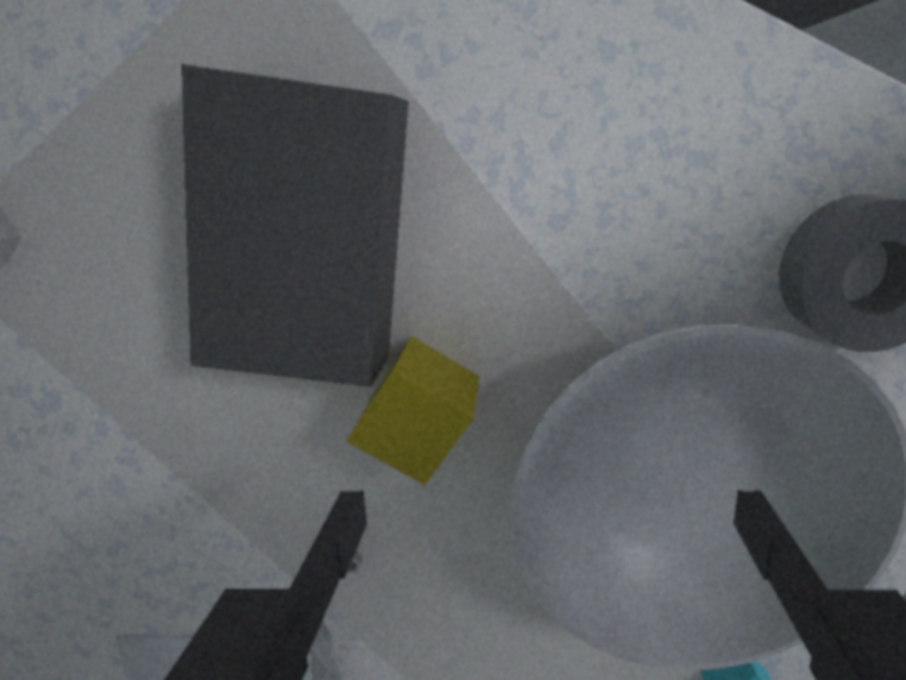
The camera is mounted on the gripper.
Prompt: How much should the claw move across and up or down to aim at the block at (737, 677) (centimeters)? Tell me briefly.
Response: 10.8 centimeters right and 17.7 centimeters down should do it.

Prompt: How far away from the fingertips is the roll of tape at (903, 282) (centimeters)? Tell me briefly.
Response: 18.5 centimeters, roughly.

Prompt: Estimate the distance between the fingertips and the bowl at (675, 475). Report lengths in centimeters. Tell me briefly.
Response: About 12.7 centimeters from the bowl at (675, 475).

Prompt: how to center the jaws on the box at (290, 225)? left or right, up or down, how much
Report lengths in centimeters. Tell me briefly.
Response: 9.5 centimeters left and 7.3 centimeters up, roughly.

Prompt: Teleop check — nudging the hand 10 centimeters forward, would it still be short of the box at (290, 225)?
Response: no

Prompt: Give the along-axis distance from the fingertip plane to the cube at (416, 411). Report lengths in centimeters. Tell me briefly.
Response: 5.5 centimeters forward.

